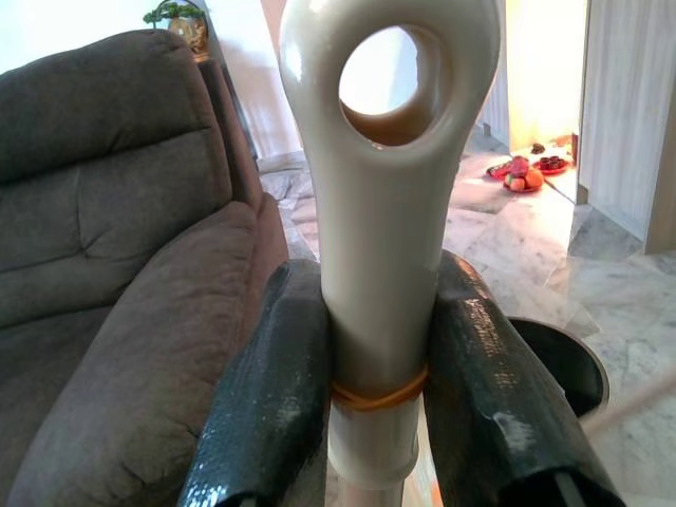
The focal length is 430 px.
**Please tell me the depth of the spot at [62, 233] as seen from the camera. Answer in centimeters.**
94.0cm

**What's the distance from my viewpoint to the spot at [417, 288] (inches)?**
2.8in

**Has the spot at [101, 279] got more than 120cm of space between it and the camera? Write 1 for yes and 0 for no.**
0

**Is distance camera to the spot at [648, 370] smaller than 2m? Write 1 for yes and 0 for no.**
1

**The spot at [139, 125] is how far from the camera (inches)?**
35.6in

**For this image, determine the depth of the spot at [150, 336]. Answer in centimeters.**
60.9cm

